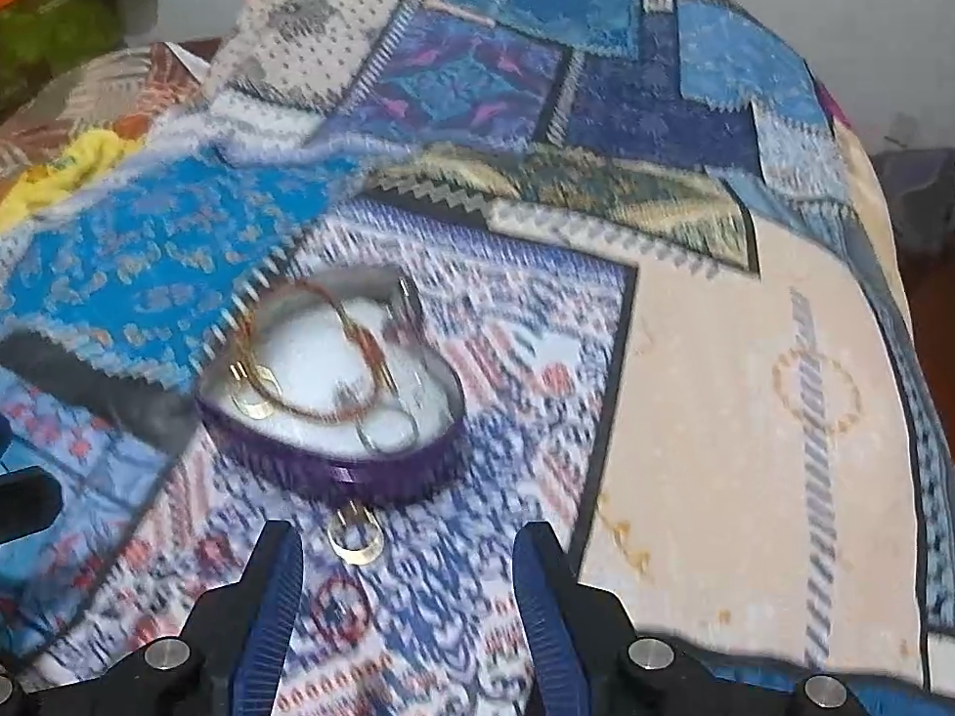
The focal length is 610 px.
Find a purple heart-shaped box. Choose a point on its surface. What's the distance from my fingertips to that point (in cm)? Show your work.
Where the fingertips would meet: at (404, 558), depth: about 12.9 cm
Purple heart-shaped box: at (342, 464), depth: about 20.1 cm
Ahead = object depth - fingertip depth = 20.1 - 12.9 = 7.2 cm
Right of the fingertips: about -2.0 cm
Down from the fingertips: about -1.2 cm
Total distance = sqrt(ahead^2 + right^2 + down^2) = sqrt(7.2^2 + (-2.0)^2 + (-1.2)^2) = 7.6 cm
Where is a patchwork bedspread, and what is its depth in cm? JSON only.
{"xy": [714, 371], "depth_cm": 25.6}
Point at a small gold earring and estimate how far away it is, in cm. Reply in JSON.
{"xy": [357, 539], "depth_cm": 20.9}
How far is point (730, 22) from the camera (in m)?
0.56
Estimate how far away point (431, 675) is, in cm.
17.2
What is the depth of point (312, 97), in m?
0.54
